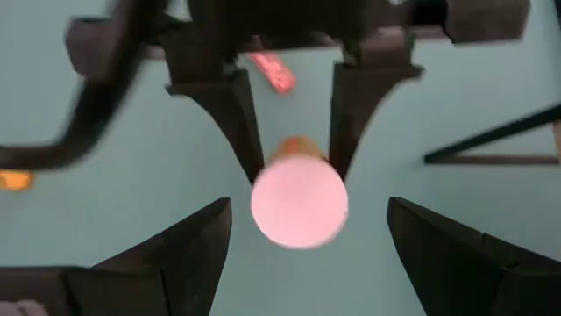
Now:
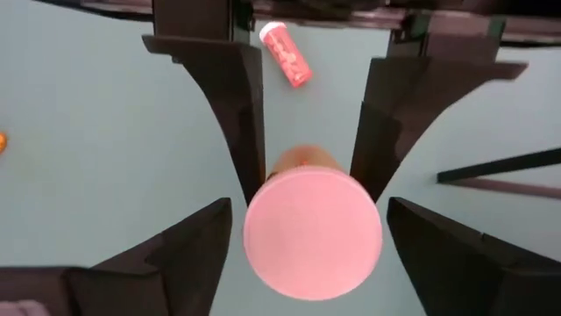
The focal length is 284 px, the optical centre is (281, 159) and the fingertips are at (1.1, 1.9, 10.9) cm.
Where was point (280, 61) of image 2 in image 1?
[267, 75]
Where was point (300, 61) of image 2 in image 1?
[284, 71]
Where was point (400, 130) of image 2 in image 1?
[352, 118]
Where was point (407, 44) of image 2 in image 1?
[350, 57]
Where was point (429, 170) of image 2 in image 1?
[415, 154]
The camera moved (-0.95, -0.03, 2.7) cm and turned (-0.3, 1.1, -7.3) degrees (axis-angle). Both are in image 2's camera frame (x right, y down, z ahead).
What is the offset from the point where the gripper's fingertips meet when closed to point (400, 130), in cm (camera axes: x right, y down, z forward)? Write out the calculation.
In image 1: (352, 118)
Lens distortion: small
With the camera's turn undone = (352, 118) rotated by (0.3, -1.1, 7.3) degrees = (351, 126)
Disparity in x = 351 - 400 = -49 px
Pixels from centre = 351 - 281 = 70 px
Depth = (focal length × move right - pixels from centre × move ahead) / disparity = (284 × (-0.95) - 70 × 2.7) / (-49) = (-269.8 - 189) / (-49) = -458.8 / (-49) = 9.4 cm
Right of the camera = (x - centre x) × depth / focal length = (400 - 281) × 9.4 / 284 = 3.9 cm
Down from the camera = (y - centre y) × depth / focal length = (130 - 159) × 9.4 / 284 = -1.0 cm
Offset = (right, down, depth) - fingertips = (3.9, -1.0, 9.4) - (1.1, 1.9, 10.9) = (2.8, -2.9, -1.5) cm
Between the fingers? no
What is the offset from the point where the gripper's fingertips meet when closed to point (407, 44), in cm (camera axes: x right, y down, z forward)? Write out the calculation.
In image 1: (350, 57)
Lens distortion: small
With the camera's turn undone = (350, 57) rotated by (0.3, -1.1, 7.3) degrees = (357, 65)
Disparity in x = 357 - 407 = -50 px
Pixels from centre = 357 - 281 = 76 px
Depth = (focal length × move right - pixels from centre × move ahead) / disparity = (284 × (-0.95) - 76 × 2.7) / (-50) = (-269.8 - 205.2) / (-50) = -475 / (-50) = 9.5 cm
Right of the camera = (x - centre x) × depth / focal length = (407 - 281) × 9.5 / 284 = 4.2 cm
Down from the camera = (y - centre y) × depth / focal length = (44 - 159) × 9.5 / 284 = -3.8 cm
Offset = (right, down, depth) - fingertips = (4.2, -3.8, 9.5) - (1.1, 1.9, 10.9) = (3.1, -5.7, -1.4) cm
Between the fingers? no
